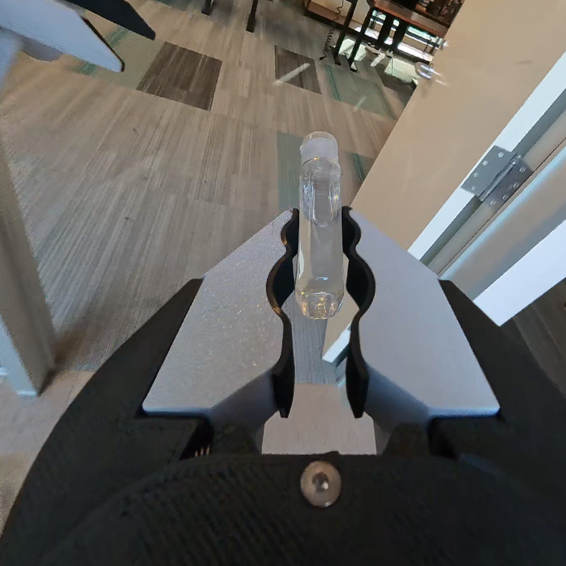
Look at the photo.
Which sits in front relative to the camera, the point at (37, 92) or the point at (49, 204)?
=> The point at (49, 204)
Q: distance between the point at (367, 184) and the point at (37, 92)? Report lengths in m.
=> 1.81 metres
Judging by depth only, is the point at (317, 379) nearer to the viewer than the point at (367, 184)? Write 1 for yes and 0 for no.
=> 1
